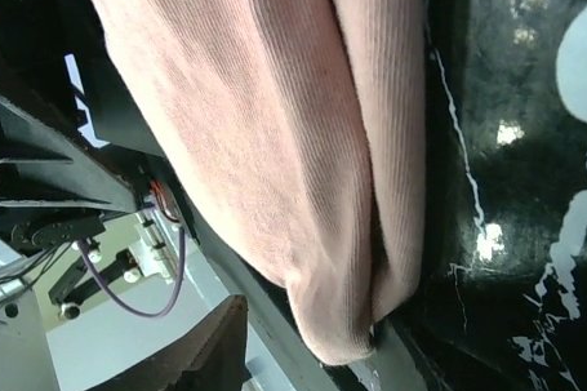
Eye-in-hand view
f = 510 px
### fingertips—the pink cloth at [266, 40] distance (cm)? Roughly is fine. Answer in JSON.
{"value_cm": 8}

